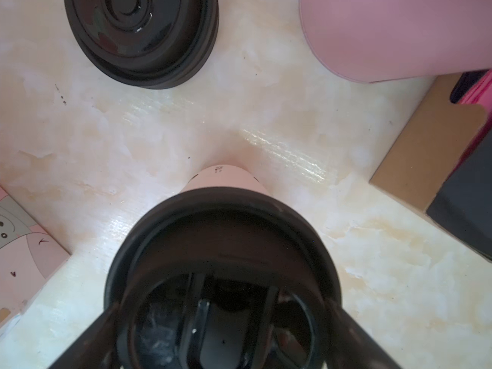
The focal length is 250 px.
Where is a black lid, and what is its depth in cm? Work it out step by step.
Pixel: (141, 2)
Edges: (68, 21), (217, 21)
Span in pixels = 217 - 68 = 149 px
True span ≈ 8.2 cm
Distance from the camera = focal length · true span / span in pixels = 250 · 8.2 / 149 = 13.8 cm
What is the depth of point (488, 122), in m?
0.146
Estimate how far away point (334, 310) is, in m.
0.084
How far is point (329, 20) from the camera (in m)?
0.141
